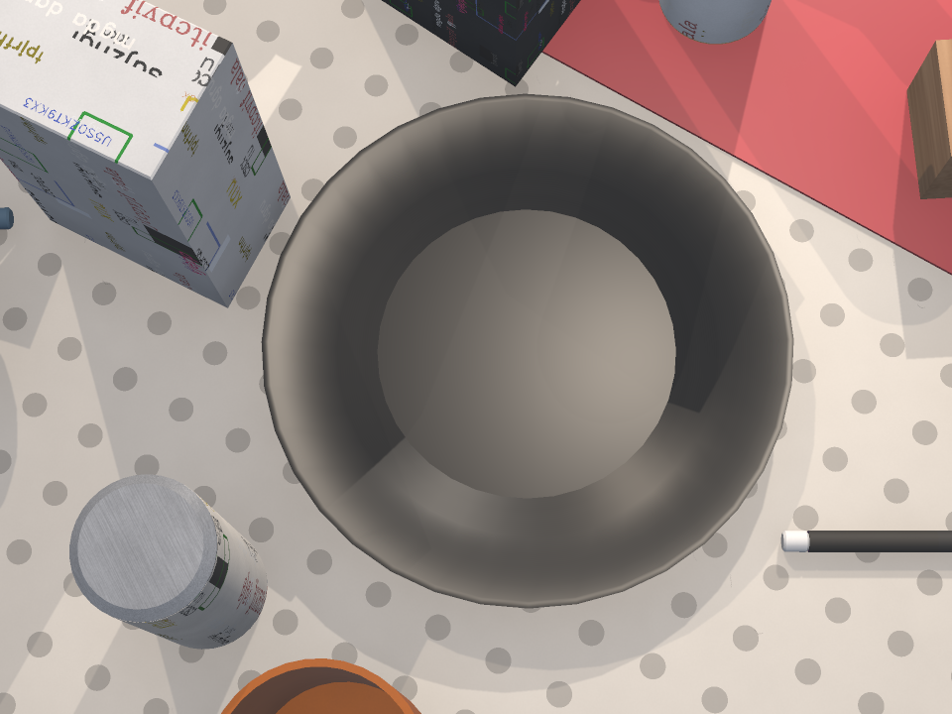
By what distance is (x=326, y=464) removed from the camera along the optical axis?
0.706m

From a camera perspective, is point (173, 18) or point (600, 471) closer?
point (173, 18)

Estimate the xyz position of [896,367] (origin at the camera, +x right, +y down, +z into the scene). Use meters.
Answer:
(0.188, 0.005, 0.729)

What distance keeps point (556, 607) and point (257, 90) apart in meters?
0.278

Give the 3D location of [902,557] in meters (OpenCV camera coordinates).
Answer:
(0.185, 0.087, 0.708)

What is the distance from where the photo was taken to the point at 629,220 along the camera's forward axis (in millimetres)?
741

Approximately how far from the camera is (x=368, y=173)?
29.02 inches

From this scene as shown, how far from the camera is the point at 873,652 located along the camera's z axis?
698 millimetres

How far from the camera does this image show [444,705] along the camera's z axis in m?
0.696

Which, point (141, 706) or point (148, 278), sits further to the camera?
point (148, 278)

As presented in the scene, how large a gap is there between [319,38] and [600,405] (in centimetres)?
22.1

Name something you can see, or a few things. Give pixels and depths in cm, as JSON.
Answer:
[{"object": "plate", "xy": [528, 351], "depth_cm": 73.0}, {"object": "box", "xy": [139, 137], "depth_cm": 58.6}]

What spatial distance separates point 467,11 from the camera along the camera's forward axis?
721mm

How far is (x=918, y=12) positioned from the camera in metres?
0.770

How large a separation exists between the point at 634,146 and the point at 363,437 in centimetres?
17.9

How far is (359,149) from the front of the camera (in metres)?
0.760

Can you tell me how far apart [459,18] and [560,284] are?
12.8cm

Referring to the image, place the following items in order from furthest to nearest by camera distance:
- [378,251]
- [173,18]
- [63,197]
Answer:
[378,251]
[63,197]
[173,18]
